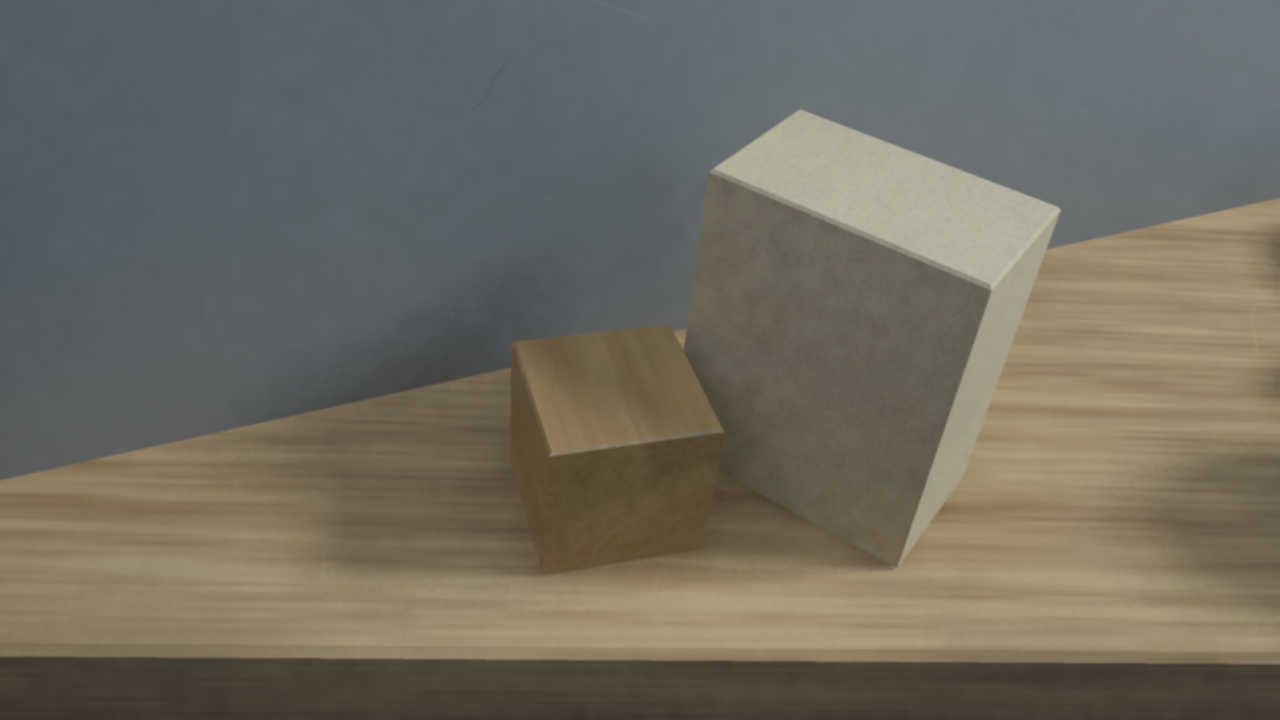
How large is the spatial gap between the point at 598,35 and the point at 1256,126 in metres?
0.274

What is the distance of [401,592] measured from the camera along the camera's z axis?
0.270 meters

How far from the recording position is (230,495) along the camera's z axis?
28.9 cm

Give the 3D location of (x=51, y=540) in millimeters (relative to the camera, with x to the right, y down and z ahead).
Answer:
(-139, 43, 273)

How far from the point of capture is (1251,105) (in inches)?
16.27

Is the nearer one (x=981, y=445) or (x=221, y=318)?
(x=221, y=318)

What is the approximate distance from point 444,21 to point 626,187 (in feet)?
0.237

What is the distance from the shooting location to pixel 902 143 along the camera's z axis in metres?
0.350

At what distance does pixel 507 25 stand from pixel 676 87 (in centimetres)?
5.2

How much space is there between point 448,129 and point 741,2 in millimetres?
81

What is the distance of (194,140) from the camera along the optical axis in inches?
10.03

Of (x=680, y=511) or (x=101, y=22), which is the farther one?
(x=680, y=511)

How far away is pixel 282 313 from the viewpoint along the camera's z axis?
0.958 ft

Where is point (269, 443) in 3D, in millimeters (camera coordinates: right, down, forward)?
(-97, 22, 304)

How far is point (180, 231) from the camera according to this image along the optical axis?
10.49 inches

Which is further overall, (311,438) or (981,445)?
(981,445)

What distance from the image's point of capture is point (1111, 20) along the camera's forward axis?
1.168 feet
